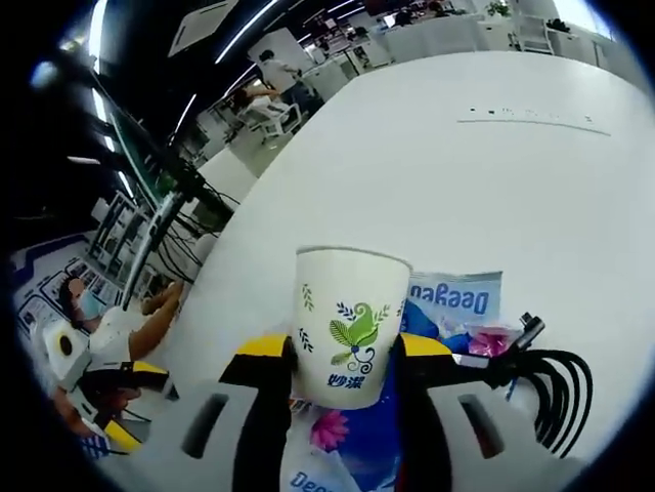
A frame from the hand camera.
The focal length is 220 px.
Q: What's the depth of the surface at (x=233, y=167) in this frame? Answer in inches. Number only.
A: 64.4
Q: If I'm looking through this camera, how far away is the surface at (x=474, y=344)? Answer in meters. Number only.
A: 0.093
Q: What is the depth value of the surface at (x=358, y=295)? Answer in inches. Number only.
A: 3.4
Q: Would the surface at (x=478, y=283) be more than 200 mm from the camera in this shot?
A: No
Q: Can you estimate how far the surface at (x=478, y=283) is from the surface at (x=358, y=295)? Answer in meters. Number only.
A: 0.087
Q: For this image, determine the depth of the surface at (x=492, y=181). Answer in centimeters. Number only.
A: 17.3
